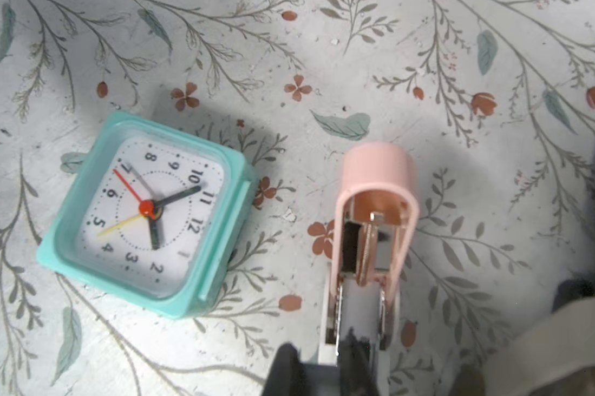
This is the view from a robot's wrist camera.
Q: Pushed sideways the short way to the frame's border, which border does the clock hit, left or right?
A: left
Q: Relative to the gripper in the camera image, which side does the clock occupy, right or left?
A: left
